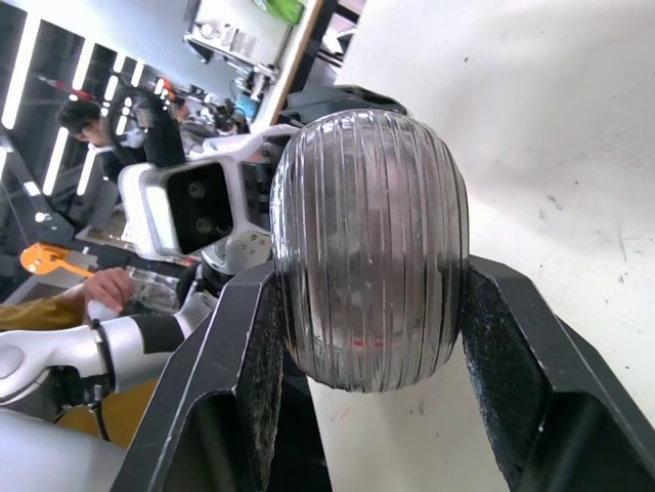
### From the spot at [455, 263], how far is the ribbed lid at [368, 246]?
Around 0.019 meters

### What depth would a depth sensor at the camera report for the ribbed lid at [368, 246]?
Around 0.080 meters

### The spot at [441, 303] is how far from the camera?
Around 0.084 meters

